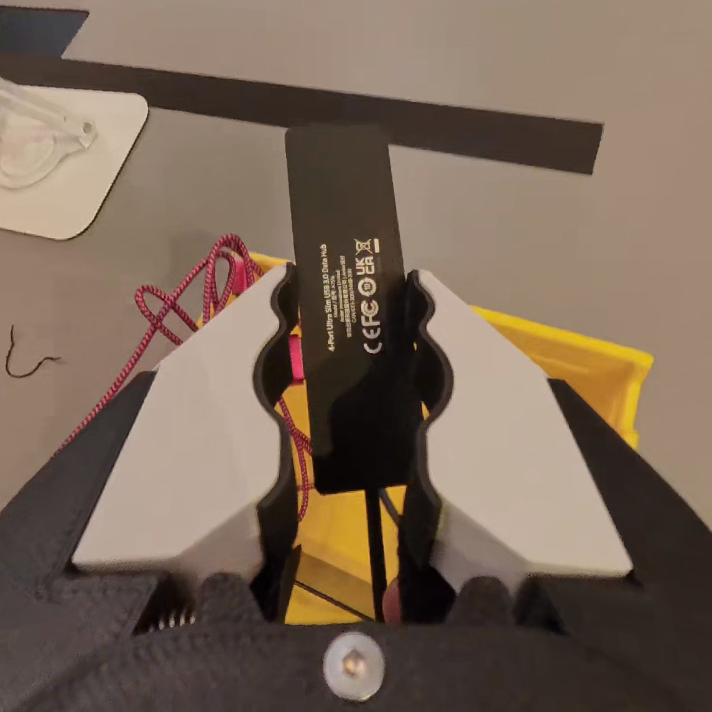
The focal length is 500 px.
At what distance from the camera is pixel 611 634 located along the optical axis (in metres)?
0.06

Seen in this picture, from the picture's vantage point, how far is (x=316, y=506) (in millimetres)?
323

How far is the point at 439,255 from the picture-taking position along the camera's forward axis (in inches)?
14.14

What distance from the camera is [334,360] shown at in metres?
0.14

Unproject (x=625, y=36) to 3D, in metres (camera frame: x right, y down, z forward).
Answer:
(0.211, -0.253, 0.379)

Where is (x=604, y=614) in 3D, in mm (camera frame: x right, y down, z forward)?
(29, 29, 61)

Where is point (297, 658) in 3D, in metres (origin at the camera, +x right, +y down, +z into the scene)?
(-0.006, 0.030, 0.052)

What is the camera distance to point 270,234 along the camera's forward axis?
39.9 cm

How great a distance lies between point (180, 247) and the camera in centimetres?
41.6

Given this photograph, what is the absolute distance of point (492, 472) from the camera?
76mm

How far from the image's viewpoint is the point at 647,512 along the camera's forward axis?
72 millimetres

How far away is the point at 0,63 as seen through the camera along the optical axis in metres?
0.56
